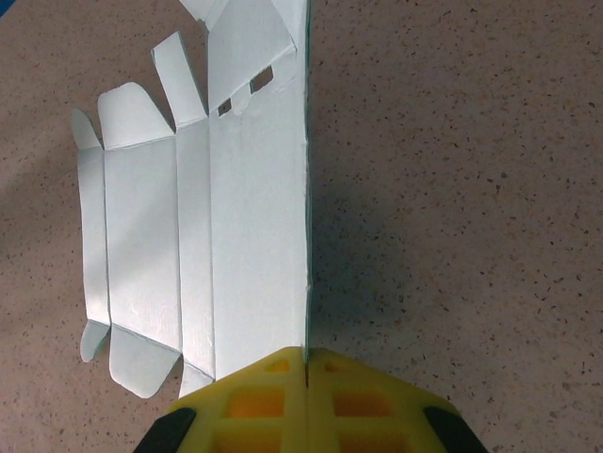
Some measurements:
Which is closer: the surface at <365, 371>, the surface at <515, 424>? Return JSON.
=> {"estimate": "surface at <365, 371>"}
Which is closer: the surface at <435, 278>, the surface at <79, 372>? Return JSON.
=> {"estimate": "surface at <435, 278>"}
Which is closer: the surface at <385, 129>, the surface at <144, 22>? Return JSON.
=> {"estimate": "surface at <385, 129>"}
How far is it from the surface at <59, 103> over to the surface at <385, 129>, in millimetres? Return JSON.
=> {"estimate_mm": 364}
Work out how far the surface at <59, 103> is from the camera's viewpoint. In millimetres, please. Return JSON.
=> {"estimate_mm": 407}
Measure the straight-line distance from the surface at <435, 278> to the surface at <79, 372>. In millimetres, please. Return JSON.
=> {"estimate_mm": 301}
